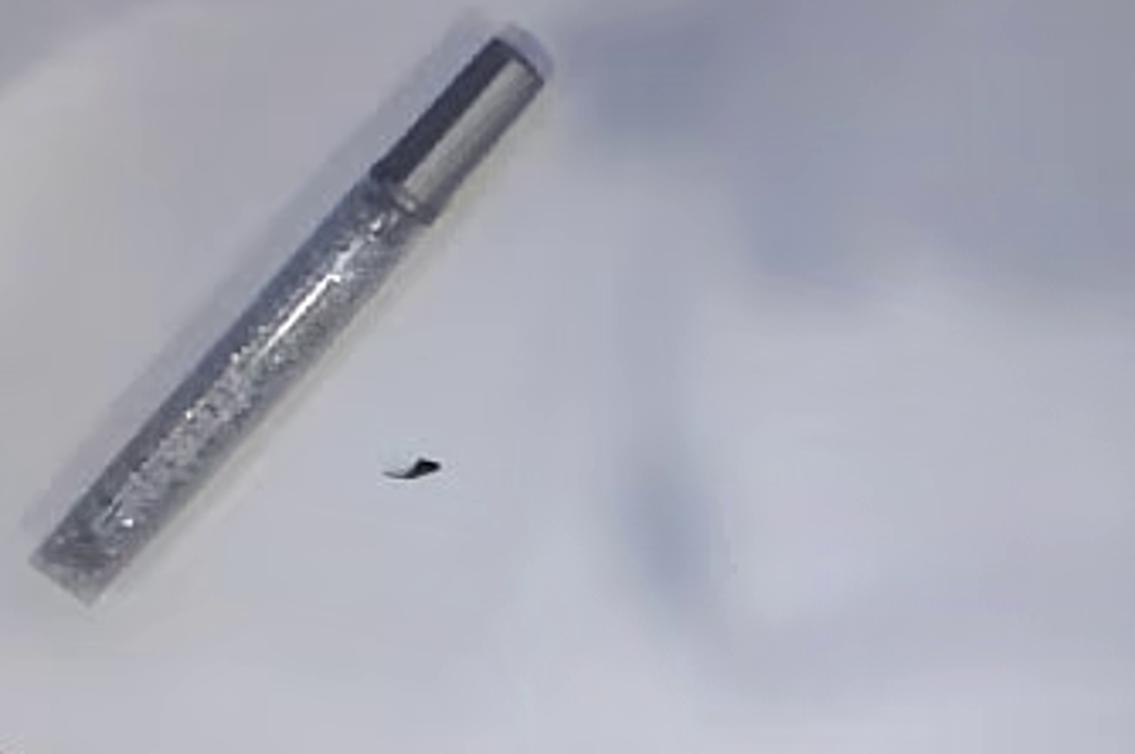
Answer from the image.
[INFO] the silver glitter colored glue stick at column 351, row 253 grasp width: 15 millimetres
